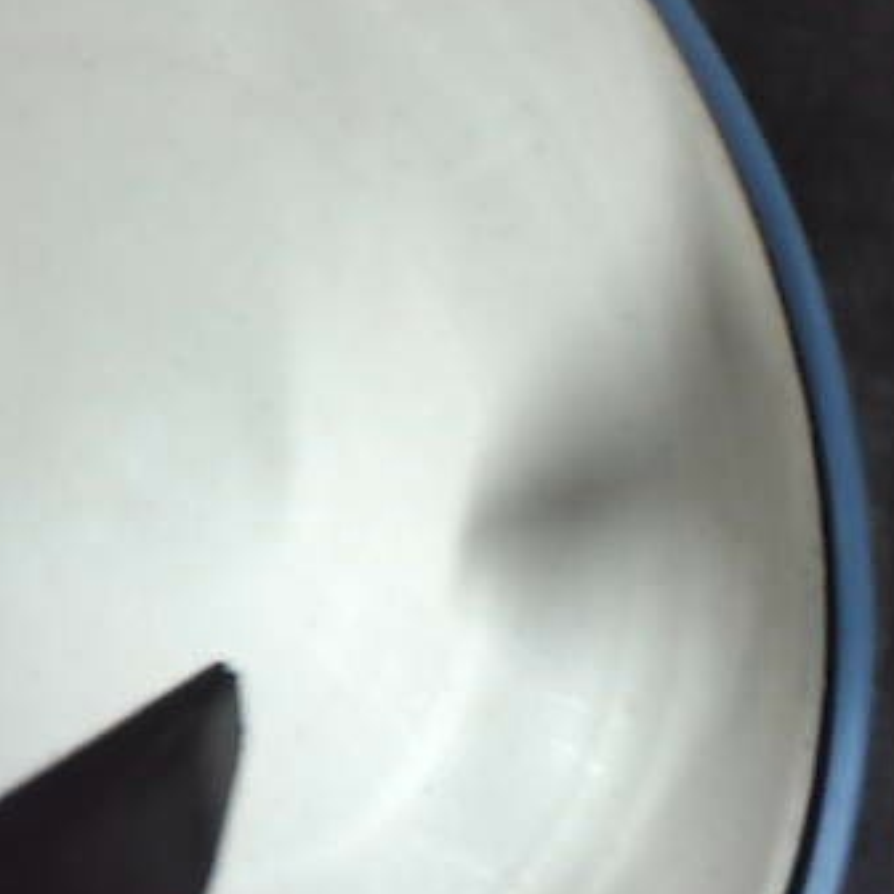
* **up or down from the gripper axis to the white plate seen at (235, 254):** Up.
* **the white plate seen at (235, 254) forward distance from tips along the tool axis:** 0.050 metres.
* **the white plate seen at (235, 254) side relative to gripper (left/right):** Left.
